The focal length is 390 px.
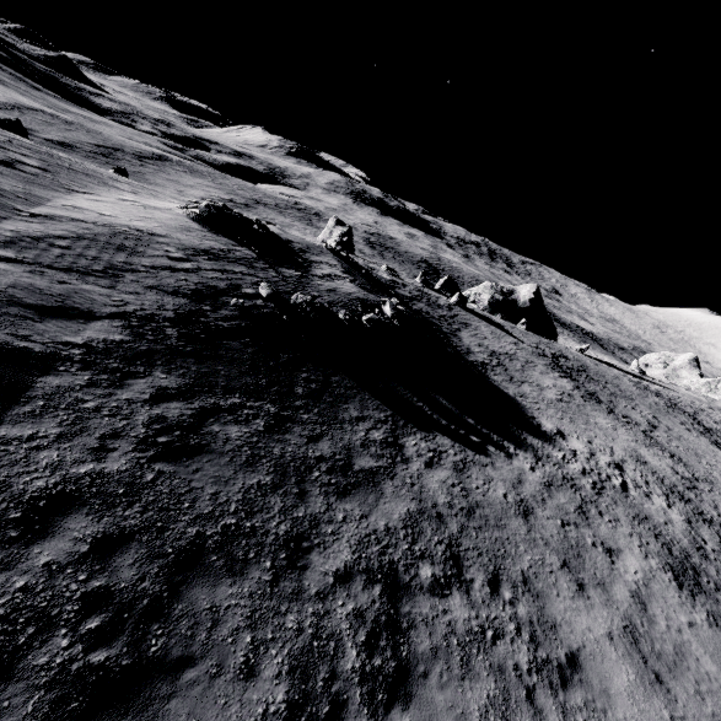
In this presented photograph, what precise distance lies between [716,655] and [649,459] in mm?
14382

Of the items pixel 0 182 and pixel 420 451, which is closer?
pixel 420 451

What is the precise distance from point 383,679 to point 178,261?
15.5 metres

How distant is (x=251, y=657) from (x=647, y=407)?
40999 mm

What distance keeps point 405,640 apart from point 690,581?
1211 centimetres

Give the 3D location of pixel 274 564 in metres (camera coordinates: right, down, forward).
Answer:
(-1.56, 3.72, 7.35)

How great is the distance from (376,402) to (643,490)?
14.0m

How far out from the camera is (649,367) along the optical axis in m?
76.3

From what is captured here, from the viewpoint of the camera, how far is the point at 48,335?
9.60 metres

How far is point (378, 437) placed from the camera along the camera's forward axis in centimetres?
1312

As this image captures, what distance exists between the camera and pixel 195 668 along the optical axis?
5377 millimetres

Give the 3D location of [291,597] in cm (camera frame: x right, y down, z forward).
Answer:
(-118, 410, 698)

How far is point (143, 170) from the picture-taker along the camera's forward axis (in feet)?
197

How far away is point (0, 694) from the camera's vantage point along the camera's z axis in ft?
14.1

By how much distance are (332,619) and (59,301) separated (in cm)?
1059

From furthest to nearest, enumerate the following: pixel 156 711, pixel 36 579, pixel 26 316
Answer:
1. pixel 26 316
2. pixel 36 579
3. pixel 156 711

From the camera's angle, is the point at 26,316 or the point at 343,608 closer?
the point at 343,608

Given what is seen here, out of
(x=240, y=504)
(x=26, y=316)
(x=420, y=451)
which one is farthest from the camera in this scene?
(x=420, y=451)

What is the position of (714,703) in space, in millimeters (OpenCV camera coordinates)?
(8169, 7887, 9137)

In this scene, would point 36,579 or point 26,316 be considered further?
point 26,316

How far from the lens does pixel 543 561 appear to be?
36.5ft

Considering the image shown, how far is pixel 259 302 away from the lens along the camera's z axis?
16417mm

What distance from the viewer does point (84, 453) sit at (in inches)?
284
